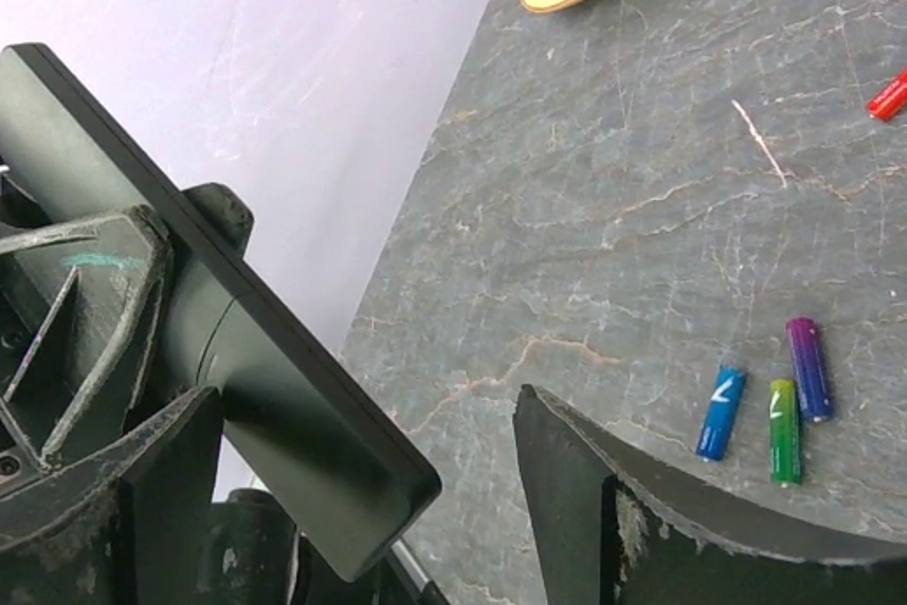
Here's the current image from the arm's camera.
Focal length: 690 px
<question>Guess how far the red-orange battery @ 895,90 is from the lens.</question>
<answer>Looking through the camera, the red-orange battery @ 895,90 is about 277 millimetres away.</answer>
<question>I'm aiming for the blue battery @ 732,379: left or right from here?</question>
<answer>To center on the blue battery @ 732,379, the arm must translate right.</answer>
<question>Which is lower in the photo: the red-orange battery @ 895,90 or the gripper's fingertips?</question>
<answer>In the photo, the gripper's fingertips appear lower than the red-orange battery @ 895,90.</answer>
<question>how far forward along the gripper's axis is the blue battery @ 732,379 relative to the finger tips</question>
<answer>The fingertips would draw even with the blue battery @ 732,379 after a forward move of 88 millimetres.</answer>
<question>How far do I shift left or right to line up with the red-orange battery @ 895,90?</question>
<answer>The lateral offset of the red-orange battery @ 895,90 from the gripper fingertips is 217 millimetres right.</answer>
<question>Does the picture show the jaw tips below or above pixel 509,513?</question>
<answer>The jaw tips appear above pixel 509,513 in the picture.</answer>
